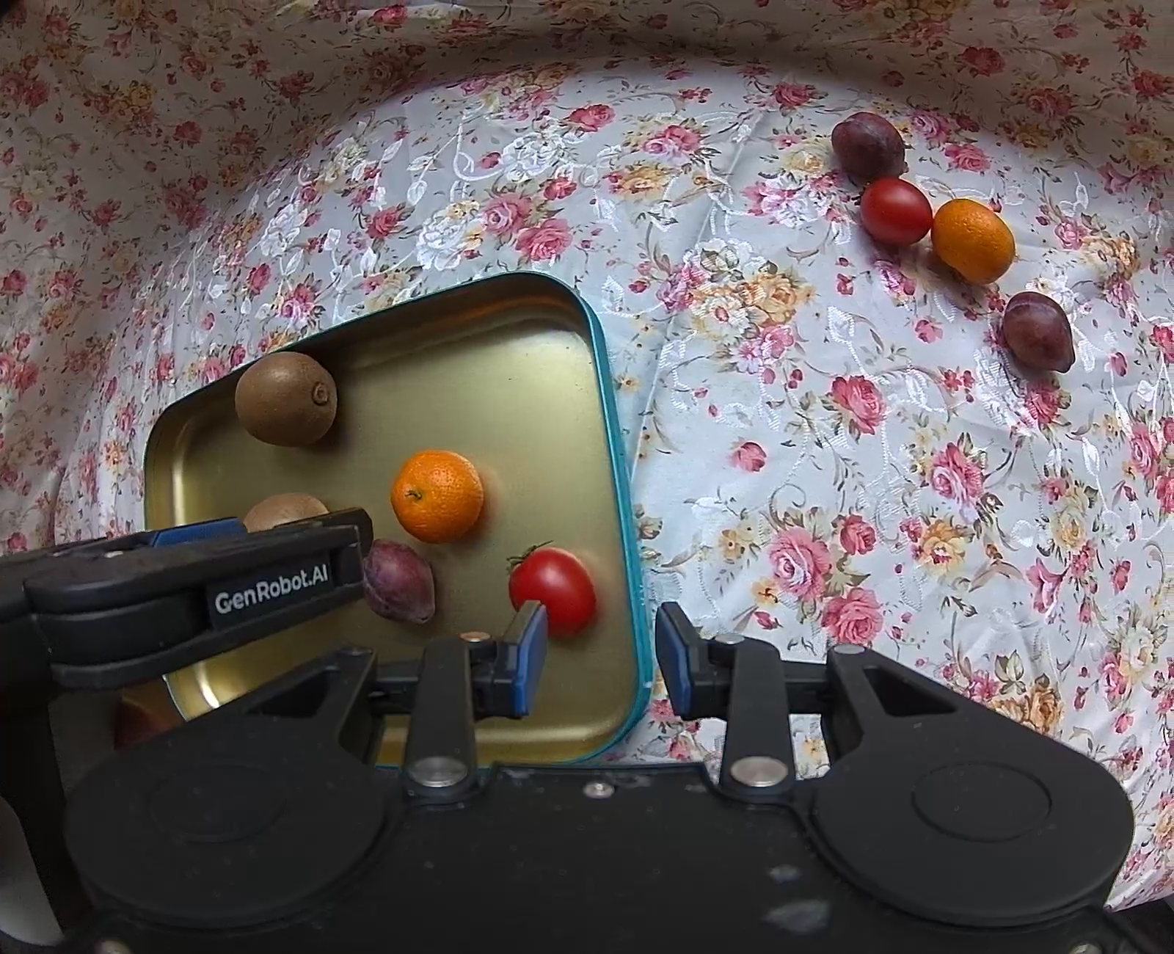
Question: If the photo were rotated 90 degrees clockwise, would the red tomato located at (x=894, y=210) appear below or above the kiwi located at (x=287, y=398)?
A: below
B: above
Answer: A: below

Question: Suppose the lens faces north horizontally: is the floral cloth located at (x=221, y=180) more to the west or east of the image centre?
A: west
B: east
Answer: A: west

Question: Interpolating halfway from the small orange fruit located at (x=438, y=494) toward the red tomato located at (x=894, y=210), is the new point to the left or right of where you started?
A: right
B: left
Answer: A: right

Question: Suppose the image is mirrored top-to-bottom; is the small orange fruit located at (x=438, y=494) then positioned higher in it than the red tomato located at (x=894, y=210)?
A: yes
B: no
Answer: A: yes

